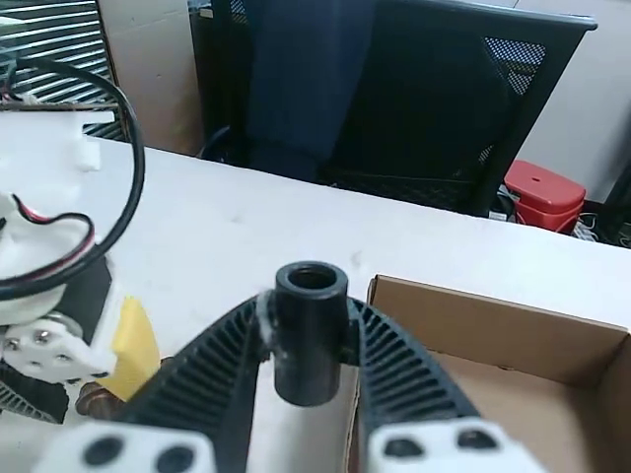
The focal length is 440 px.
Operator: need width of the upright sleeve
Give it in m.
Robot: 0.023m
Operator: Give the true size of the upright sleeve along its longest axis. Give it in m.
Robot: 0.040m
